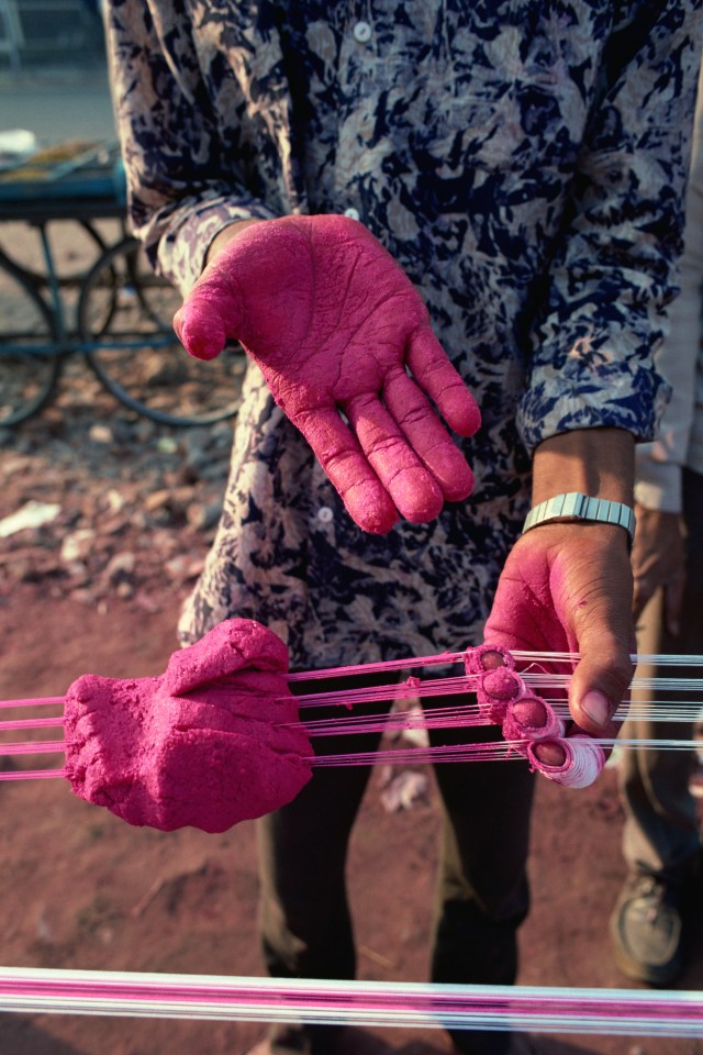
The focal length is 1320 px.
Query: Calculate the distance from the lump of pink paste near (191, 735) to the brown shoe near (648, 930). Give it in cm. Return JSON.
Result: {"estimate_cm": 83.2}
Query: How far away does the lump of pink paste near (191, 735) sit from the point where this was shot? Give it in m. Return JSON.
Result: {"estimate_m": 0.927}
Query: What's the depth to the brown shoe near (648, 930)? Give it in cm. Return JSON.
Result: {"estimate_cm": 154.0}
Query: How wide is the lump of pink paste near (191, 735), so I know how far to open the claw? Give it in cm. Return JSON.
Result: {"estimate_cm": 17.2}
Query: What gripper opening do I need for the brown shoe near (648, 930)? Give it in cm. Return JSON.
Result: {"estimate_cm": 8.5}
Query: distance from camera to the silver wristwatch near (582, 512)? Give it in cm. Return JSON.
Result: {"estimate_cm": 93.8}
